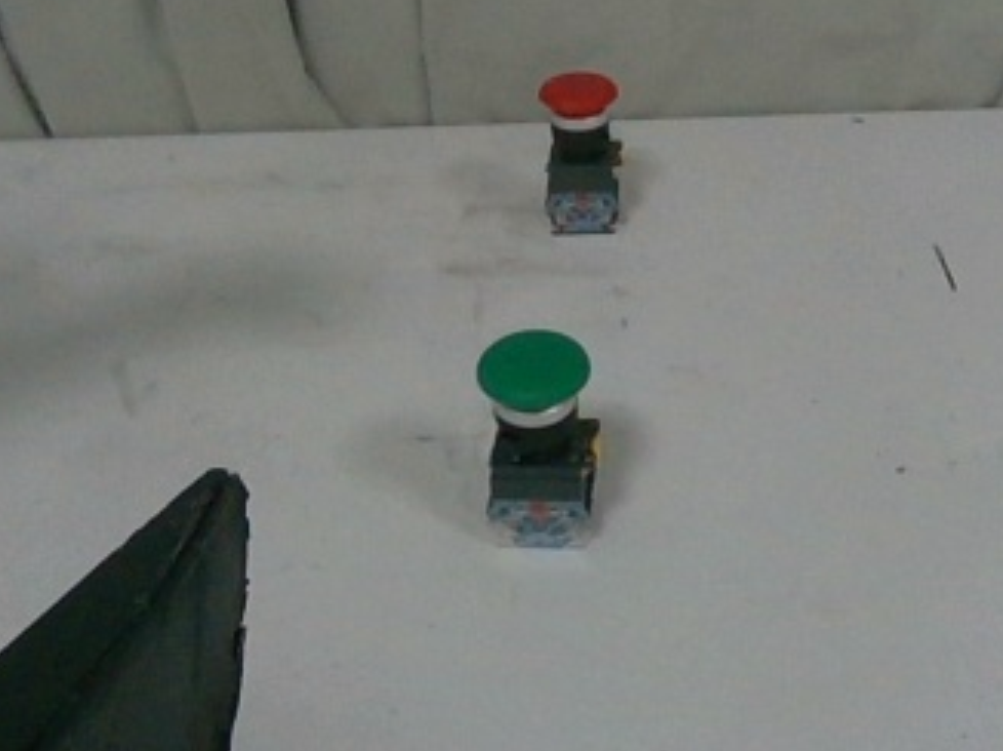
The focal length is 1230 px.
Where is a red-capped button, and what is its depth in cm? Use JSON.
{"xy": [576, 93], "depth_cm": 58.0}
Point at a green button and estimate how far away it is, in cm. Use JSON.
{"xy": [533, 370], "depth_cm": 40.2}
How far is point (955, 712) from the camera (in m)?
0.374
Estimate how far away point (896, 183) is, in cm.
64.5
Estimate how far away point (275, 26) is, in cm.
65.5
